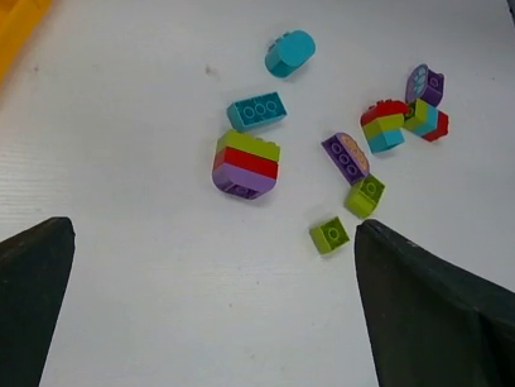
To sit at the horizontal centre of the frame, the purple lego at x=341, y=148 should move left.
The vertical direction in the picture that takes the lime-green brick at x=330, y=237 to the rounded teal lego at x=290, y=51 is up.
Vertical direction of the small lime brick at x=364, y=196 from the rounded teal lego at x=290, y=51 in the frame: down
